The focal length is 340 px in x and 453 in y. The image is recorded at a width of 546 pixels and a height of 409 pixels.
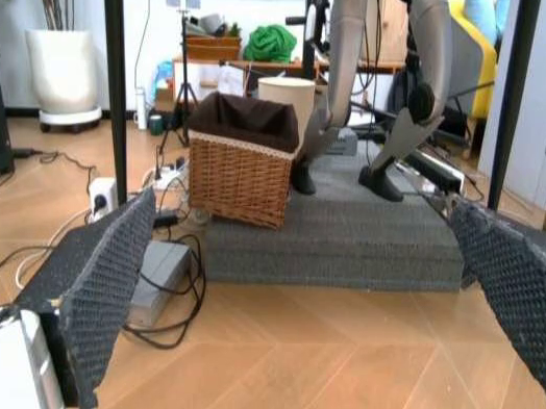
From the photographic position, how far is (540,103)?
5.135 feet

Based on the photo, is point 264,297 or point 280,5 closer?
point 264,297

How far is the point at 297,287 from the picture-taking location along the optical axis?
3.296ft

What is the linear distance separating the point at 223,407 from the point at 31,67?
7.315 ft

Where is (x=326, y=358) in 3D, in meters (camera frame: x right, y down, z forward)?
(0.126, 0.269, 0.794)

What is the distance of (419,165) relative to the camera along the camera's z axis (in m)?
1.538

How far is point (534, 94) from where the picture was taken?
1595 millimetres

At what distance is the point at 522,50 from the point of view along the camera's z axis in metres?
0.956

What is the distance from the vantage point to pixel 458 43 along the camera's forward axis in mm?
2146

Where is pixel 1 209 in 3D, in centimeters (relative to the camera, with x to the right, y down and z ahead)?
(-108.6, 1.6, 131.1)

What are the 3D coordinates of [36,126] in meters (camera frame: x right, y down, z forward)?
(-1.692, -0.420, 2.349)

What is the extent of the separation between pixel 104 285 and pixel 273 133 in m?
1.259

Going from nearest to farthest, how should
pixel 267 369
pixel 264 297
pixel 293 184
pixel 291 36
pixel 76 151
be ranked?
pixel 267 369
pixel 264 297
pixel 293 184
pixel 76 151
pixel 291 36

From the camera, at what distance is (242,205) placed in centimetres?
100.5

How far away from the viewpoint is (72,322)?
7.1cm

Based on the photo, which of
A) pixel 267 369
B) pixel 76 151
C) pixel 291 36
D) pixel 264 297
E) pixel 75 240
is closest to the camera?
pixel 75 240

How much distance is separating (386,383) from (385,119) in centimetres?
154.7

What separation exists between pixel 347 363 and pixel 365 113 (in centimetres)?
166.3

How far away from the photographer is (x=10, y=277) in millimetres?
969

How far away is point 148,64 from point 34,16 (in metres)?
0.856

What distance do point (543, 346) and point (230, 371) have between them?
0.729m

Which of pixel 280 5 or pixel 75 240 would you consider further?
pixel 280 5

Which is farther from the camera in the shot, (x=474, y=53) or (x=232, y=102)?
(x=474, y=53)
